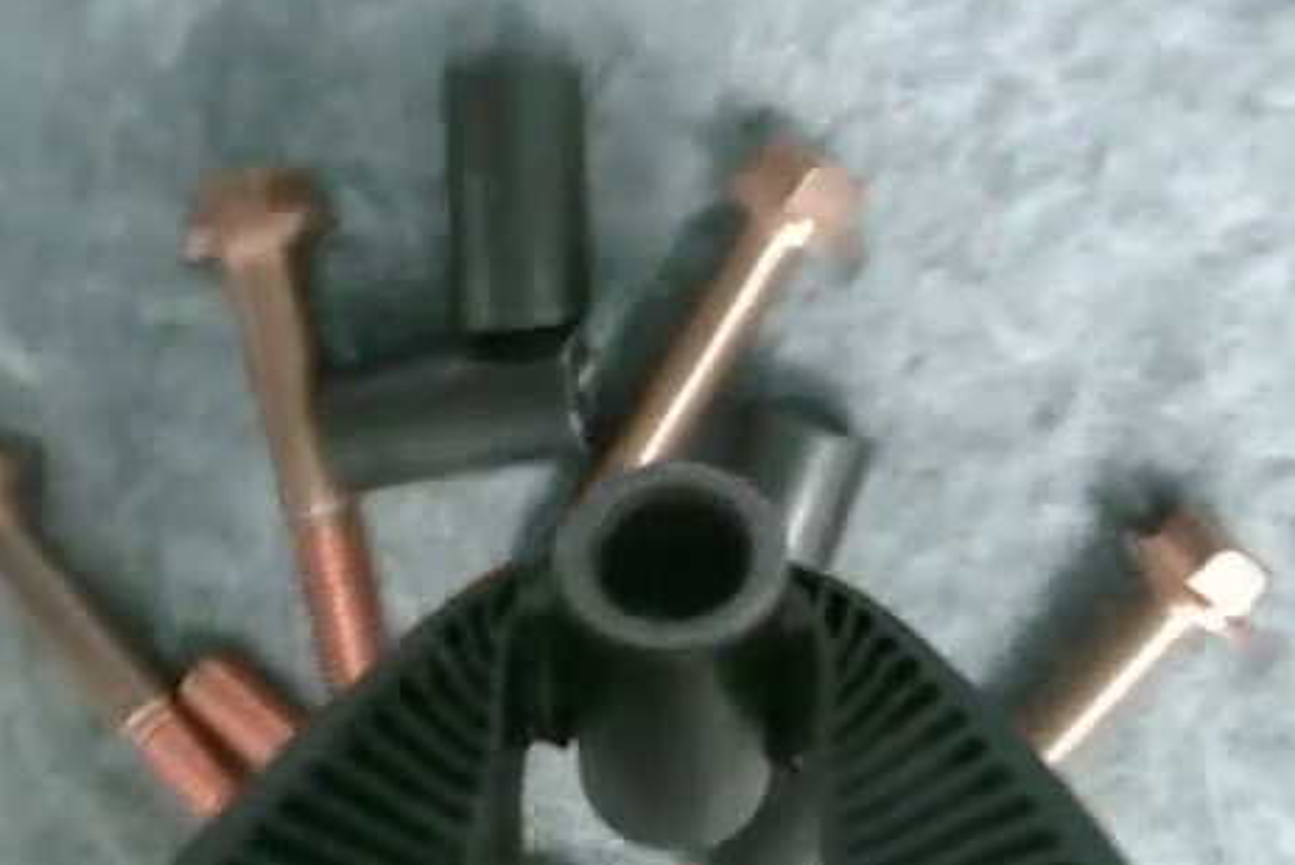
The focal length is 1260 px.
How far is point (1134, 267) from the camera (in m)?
0.166
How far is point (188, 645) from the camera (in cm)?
18.1
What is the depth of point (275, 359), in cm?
17.0
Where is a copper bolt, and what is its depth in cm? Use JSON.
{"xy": [250, 214], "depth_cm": 16.5}
